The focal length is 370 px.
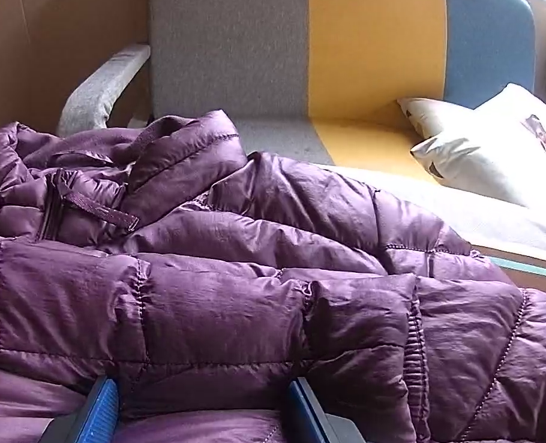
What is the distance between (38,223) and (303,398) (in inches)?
5.65

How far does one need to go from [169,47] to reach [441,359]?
0.873m

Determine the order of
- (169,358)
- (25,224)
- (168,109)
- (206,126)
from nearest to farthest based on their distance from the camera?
1. (169,358)
2. (25,224)
3. (206,126)
4. (168,109)

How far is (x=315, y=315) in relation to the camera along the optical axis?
0.119 meters

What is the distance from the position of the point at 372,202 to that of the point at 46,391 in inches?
6.65

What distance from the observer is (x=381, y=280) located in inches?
5.42

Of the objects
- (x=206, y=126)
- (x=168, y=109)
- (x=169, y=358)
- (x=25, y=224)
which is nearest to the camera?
(x=169, y=358)

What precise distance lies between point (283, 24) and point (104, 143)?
0.720m

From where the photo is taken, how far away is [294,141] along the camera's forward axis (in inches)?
30.35

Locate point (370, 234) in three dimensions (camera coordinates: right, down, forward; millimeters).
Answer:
(46, 5, 172)

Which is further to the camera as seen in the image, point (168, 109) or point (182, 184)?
point (168, 109)

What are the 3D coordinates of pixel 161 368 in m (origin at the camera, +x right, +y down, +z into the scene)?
(-0.033, 0.044, 0.102)

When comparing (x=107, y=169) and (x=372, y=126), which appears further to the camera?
(x=372, y=126)

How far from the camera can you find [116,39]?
1044 millimetres

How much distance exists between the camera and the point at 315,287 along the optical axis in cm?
12.7

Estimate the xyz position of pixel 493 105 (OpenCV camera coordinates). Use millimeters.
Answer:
(469, -263, 654)

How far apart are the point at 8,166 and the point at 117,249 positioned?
0.309 feet

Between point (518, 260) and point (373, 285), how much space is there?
0.560 ft

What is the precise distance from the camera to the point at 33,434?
76 mm

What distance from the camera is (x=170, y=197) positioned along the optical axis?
0.170 meters

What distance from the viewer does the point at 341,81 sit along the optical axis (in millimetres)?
867

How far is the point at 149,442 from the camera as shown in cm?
8.8

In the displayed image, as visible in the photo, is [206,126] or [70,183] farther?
[206,126]
